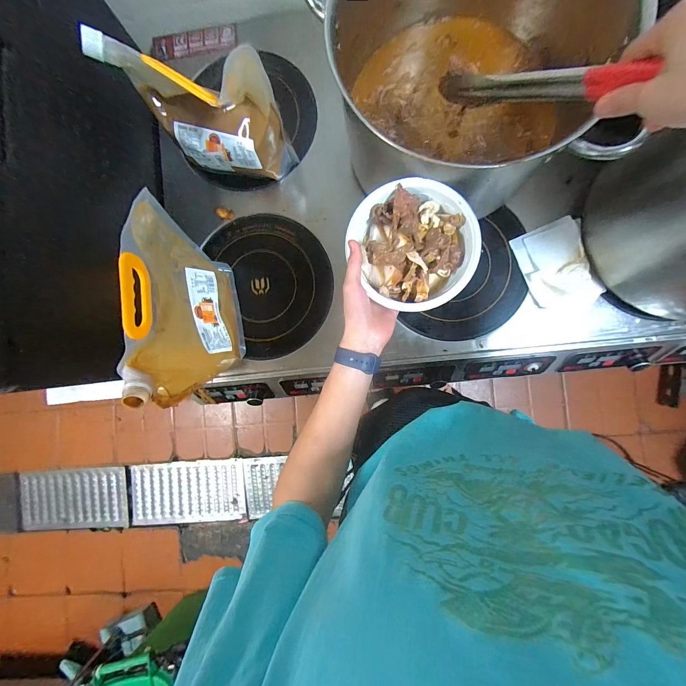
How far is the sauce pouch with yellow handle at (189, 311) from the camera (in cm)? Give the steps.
Edges: (145, 188), (142, 406)
Physical size: about 33.6 cm
Size in pixels = sqrt((145 - 142)^2 + (406 - 188)^2) = 218 px
Focal length: about 320 px
Depth = focal length * physical size / size in pixels = 320 * 33.6 / 218 = 49.3 cm
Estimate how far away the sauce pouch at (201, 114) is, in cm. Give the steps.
Edges: (79, 25), (298, 164)
Physical size: about 42.1 cm
Size in pixels = sqrt((298 - 79)^2 + (164 - 25)^2) = 259 px
Depth = focal length * physical size / size in pixels = 320 * 42.1 / 259 = 52.0 cm
